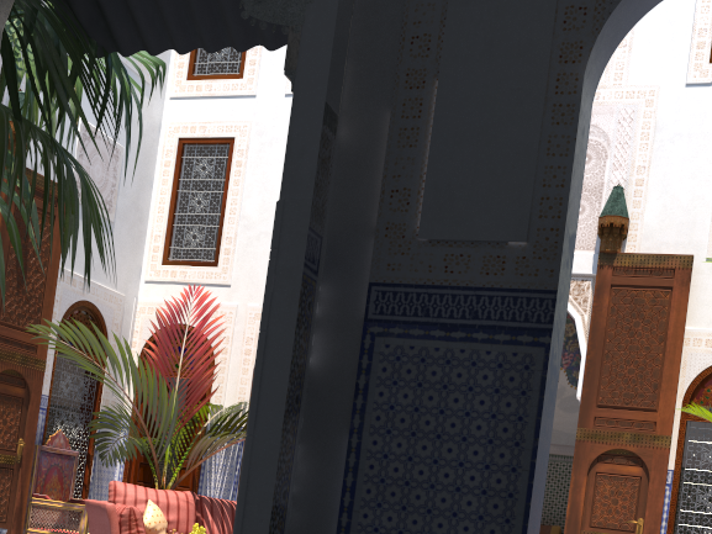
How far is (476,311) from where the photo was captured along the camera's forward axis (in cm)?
252

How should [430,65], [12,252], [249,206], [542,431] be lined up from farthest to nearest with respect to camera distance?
[249,206], [12,252], [430,65], [542,431]

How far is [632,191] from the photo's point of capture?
23.7 feet

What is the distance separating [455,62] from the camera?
2690mm

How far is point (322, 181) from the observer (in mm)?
2683

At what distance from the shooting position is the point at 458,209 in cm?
259

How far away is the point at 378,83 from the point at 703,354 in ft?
15.3

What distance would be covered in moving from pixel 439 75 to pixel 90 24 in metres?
1.66

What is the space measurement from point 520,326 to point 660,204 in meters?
4.95

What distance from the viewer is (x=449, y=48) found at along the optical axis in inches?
107

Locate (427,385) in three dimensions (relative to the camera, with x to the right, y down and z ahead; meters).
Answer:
(0.17, 0.27, 2.51)

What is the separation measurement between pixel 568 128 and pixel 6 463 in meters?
5.07

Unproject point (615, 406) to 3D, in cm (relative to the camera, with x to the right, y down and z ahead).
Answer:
(163, 87, 683)

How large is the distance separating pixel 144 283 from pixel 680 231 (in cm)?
384

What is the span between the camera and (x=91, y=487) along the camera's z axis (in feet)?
25.1

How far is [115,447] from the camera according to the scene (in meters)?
7.63

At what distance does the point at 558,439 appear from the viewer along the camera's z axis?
30.3 ft

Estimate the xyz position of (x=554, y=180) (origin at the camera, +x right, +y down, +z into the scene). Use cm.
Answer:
(45, -19, 254)

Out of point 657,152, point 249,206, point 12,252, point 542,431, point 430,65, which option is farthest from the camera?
point 249,206

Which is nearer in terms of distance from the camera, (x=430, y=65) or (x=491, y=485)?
(x=491, y=485)

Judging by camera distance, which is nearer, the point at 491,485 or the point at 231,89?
the point at 491,485

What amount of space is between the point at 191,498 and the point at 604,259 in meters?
3.02

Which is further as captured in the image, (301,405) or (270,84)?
(270,84)
